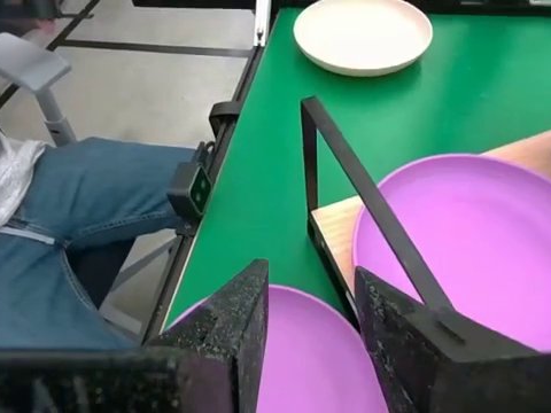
Prompt: Find the depth of the surface at [419, 137]. Measure in m. Round it.
Response: The camera is separated from the surface at [419, 137] by 0.45 m.

Prompt: farther from camera: the surface at [462, 103] or the chair at [28, 63]?
Response: Between the surface at [462, 103] and the chair at [28, 63], the object deeper in the scene is the chair at [28, 63].

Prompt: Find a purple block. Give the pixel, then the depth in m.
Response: I can't spot any purple block.

Prompt: Locate a seated person and estimate the distance from the camera (m).
Response: [5, 230], 0.60 m

